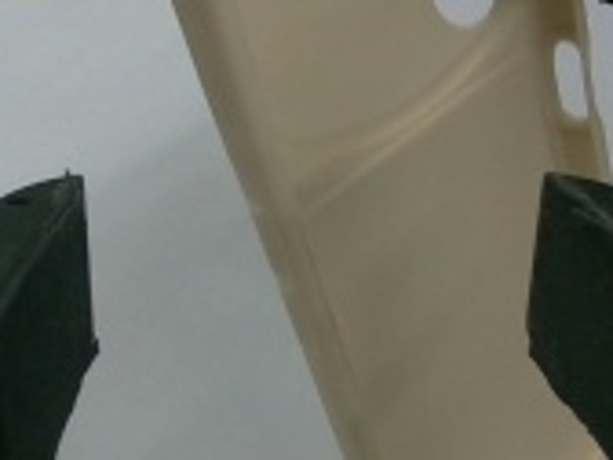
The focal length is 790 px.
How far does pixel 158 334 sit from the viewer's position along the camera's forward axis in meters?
0.287

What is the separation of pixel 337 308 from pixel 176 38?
1.020ft

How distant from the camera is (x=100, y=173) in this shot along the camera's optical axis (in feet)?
1.120

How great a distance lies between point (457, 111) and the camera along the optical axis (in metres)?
0.159

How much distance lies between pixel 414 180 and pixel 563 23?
0.164ft

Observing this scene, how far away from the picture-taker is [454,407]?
0.568 ft

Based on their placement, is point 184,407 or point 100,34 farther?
point 100,34

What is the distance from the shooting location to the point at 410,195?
0.154 m

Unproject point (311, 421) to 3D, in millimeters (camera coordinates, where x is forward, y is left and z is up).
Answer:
(271, -1, -64)

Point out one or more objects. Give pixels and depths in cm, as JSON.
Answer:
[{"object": "case", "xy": [392, 191], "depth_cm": 15.0}]

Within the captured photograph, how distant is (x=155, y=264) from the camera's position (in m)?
0.309

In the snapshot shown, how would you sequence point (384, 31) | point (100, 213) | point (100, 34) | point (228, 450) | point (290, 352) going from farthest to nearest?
point (100, 34) → point (100, 213) → point (290, 352) → point (228, 450) → point (384, 31)

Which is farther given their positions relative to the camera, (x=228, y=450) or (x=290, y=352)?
(x=290, y=352)

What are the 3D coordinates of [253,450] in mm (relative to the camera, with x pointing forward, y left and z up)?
(260, 17, -71)

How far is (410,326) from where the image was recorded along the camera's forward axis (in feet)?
0.522

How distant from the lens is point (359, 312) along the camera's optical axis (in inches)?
5.85

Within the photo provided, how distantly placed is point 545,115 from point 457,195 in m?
0.032

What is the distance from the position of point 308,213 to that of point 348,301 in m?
0.020
